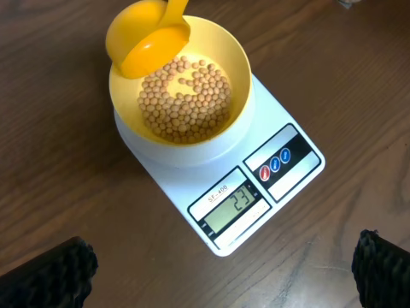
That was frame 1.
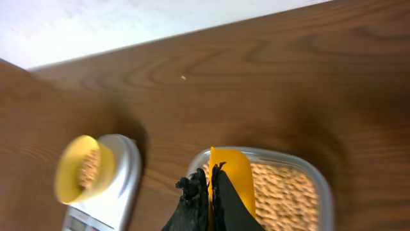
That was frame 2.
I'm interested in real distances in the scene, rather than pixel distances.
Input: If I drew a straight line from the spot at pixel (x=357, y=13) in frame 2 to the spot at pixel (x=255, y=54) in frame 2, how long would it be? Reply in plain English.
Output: Close to 0.162 metres.
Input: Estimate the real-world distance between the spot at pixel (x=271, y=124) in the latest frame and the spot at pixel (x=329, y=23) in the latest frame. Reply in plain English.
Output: roughly 0.191 metres
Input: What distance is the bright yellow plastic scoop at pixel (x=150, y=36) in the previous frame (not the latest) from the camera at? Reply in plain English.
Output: Somewhere near 0.210 metres.
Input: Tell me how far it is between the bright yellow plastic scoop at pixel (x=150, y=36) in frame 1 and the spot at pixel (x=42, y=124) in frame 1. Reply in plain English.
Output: 0.182 metres or so.
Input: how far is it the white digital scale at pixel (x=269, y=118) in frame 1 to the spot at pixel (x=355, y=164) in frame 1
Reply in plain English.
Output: The distance is about 0.114 metres.
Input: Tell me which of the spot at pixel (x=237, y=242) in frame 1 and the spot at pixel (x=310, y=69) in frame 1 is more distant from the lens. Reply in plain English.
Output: The spot at pixel (x=310, y=69) in frame 1 is the more distant one.
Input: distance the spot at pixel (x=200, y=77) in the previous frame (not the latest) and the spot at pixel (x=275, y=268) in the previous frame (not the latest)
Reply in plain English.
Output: Just about 0.208 metres.
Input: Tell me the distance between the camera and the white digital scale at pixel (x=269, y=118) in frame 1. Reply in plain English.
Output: That's 0.291 metres.
